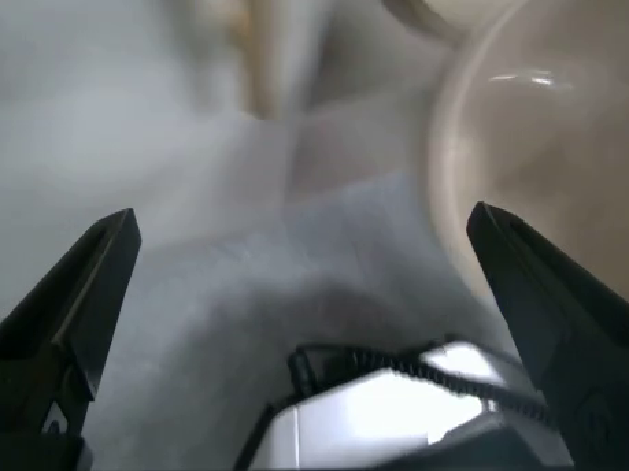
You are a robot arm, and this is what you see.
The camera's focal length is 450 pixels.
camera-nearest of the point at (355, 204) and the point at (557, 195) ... the point at (557, 195)
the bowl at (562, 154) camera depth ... 6 inches
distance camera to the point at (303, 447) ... 18 inches
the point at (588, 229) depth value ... 7 inches
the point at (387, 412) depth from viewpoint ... 19 inches
